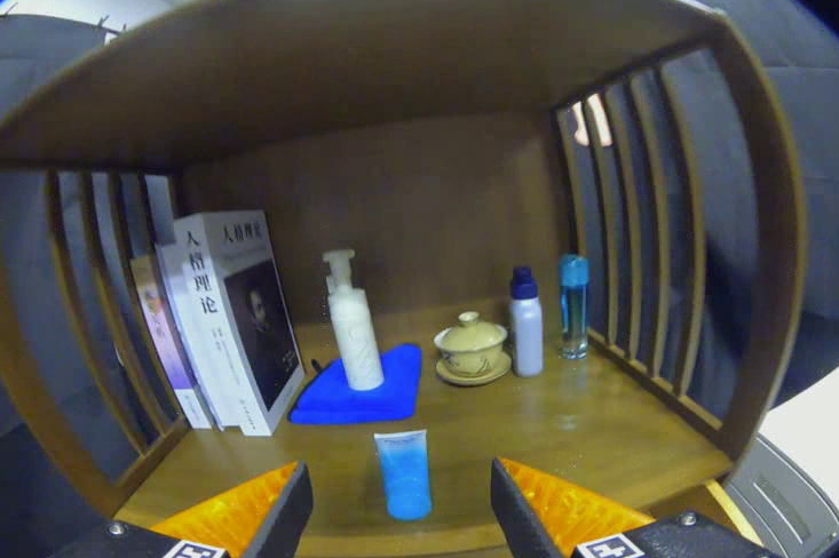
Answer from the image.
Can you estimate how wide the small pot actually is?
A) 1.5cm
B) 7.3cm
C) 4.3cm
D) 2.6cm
B)

